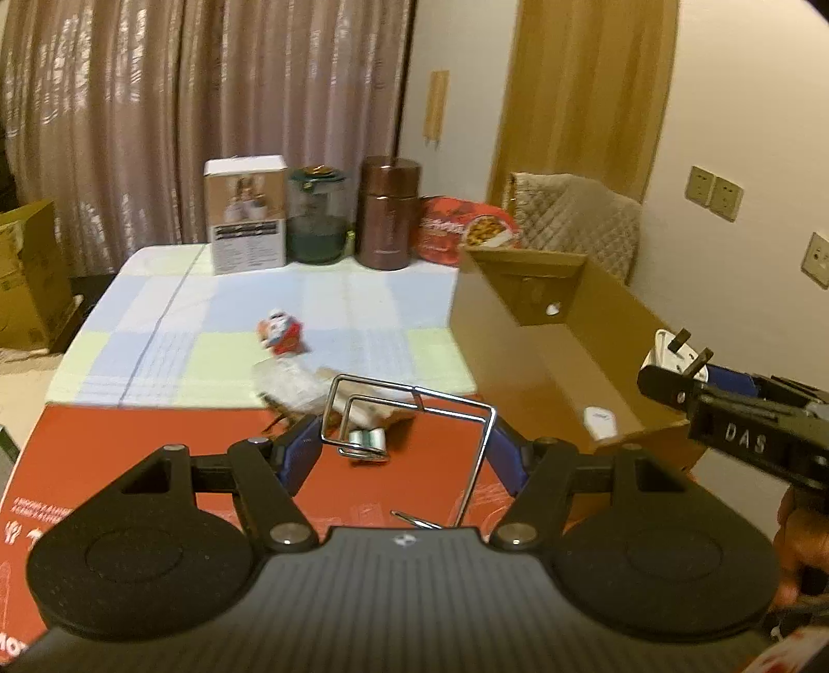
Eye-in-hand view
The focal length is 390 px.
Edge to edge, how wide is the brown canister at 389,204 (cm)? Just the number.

11.3

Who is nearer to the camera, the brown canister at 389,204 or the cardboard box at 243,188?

cardboard box

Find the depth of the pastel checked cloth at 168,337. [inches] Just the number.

18.6

